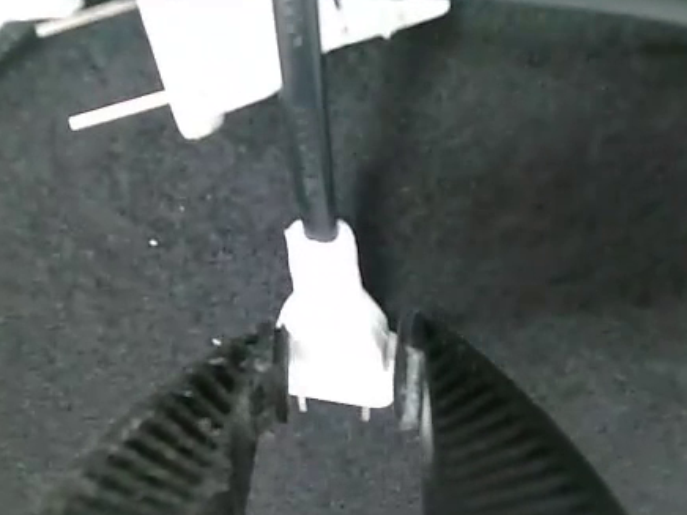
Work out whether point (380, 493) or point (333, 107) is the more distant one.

point (380, 493)

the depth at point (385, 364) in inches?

4.9 inches

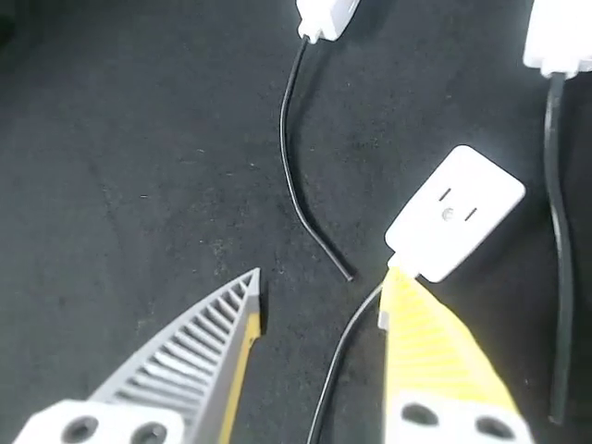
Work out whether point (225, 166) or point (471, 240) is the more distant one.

point (225, 166)

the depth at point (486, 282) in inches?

6.8 inches

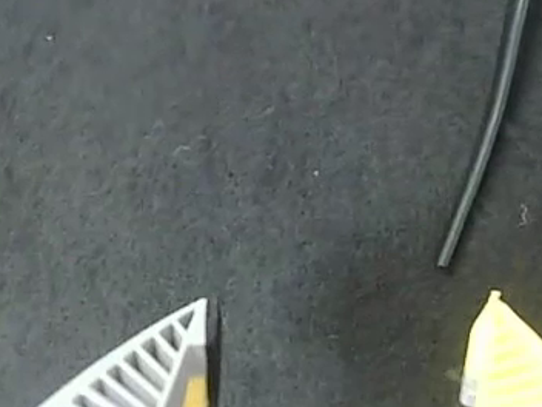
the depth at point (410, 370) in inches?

6.2 inches

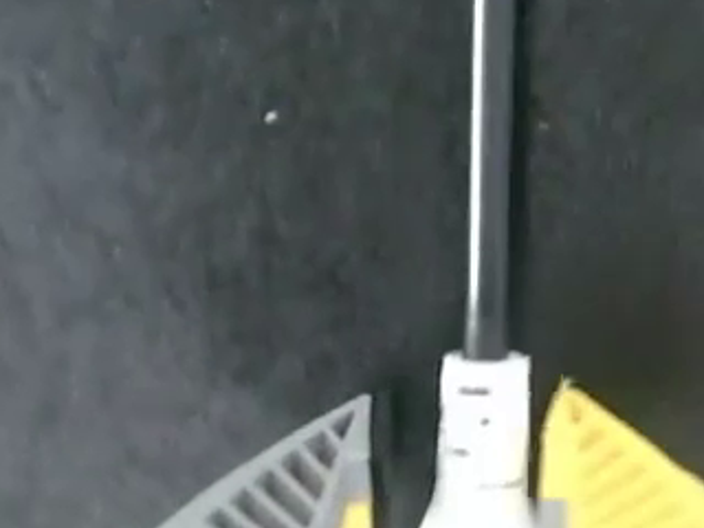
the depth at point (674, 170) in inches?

4.5 inches

